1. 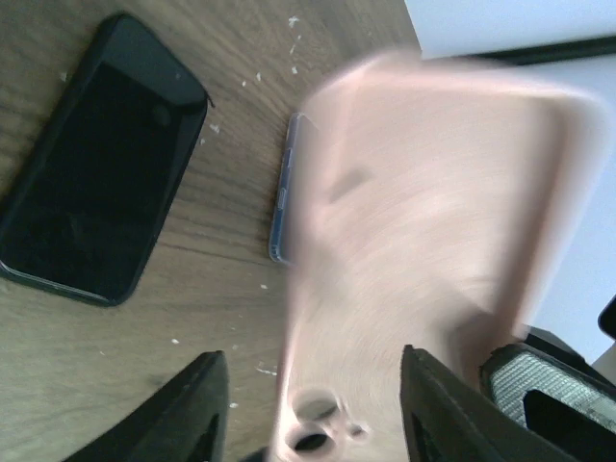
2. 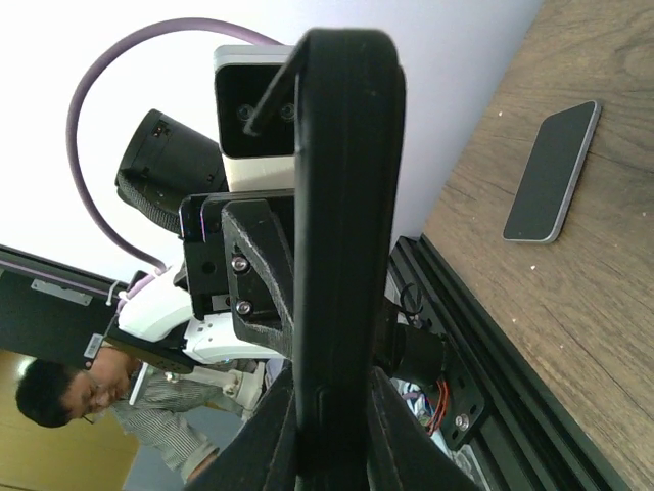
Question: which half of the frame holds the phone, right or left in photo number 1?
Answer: left

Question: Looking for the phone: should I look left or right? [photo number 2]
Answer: right

